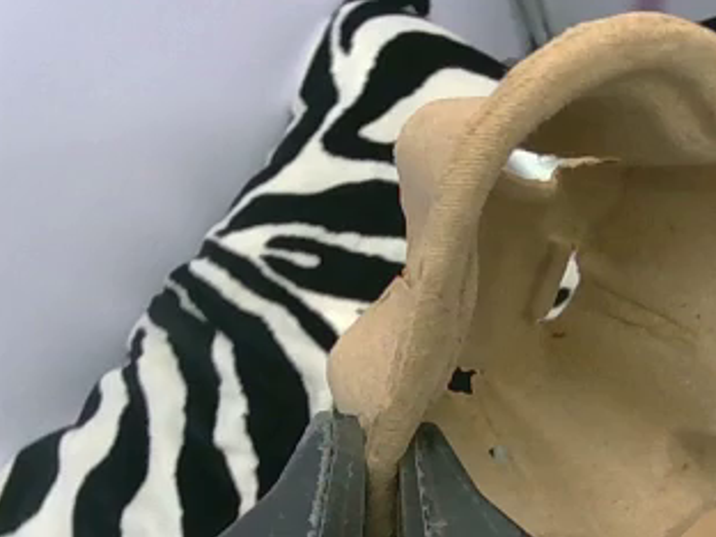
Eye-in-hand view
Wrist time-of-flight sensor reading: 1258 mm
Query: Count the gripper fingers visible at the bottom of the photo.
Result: Two
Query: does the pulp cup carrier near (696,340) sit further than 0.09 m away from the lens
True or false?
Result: True.
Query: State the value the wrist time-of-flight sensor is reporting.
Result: 1258 mm
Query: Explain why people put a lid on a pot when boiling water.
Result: A lid traps heat and steam, so the water boils faster.
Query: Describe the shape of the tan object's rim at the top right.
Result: Curved, like an arch
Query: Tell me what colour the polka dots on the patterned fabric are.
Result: No polka dots; it has zebra stripes
